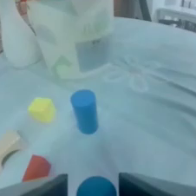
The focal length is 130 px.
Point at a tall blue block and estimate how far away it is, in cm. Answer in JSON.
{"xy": [85, 109], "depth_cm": 16.2}
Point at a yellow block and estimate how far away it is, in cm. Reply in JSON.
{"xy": [41, 109], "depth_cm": 20.0}
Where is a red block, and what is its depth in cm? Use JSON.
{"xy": [36, 166], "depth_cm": 14.0}
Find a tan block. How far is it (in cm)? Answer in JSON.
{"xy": [3, 148], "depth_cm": 16.0}
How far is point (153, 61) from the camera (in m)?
0.320
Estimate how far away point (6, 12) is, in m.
0.254
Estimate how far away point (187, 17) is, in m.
0.992
